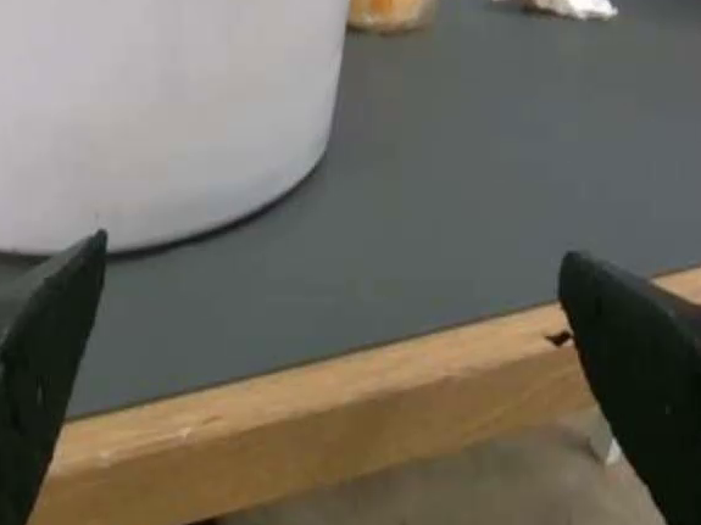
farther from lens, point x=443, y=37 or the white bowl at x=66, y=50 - point x=443, y=37
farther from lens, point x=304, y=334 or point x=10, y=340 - point x=304, y=334
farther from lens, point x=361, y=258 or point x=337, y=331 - point x=361, y=258
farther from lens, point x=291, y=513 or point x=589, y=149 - point x=291, y=513
